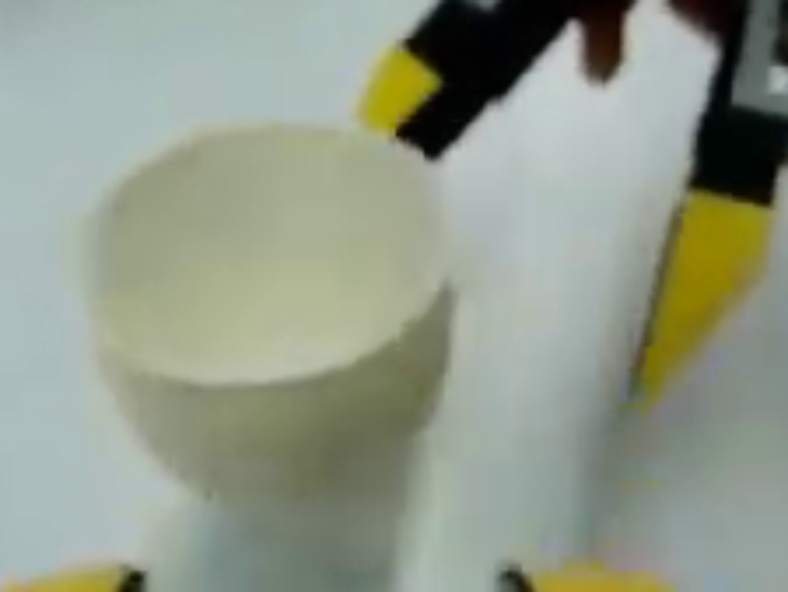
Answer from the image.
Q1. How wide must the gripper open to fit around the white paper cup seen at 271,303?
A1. 64 millimeters

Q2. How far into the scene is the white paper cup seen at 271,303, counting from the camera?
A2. 139 millimeters

